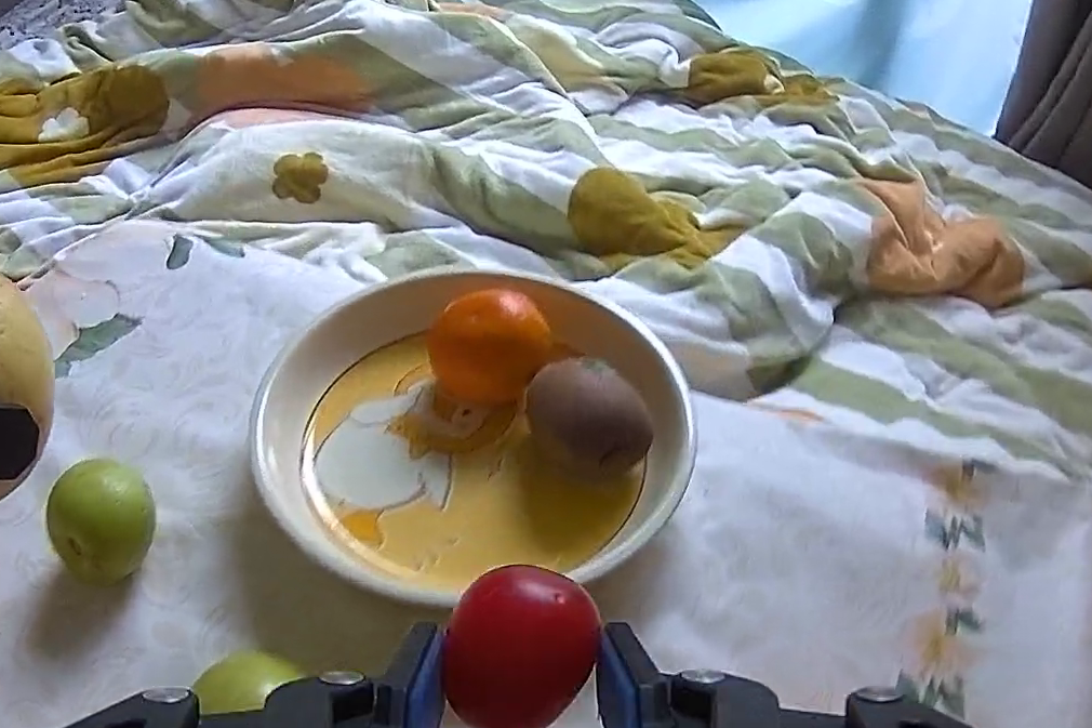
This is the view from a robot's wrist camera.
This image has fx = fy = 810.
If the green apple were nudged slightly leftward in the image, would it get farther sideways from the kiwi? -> yes
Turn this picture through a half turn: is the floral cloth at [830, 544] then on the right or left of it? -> left
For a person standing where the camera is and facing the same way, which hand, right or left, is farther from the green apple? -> right
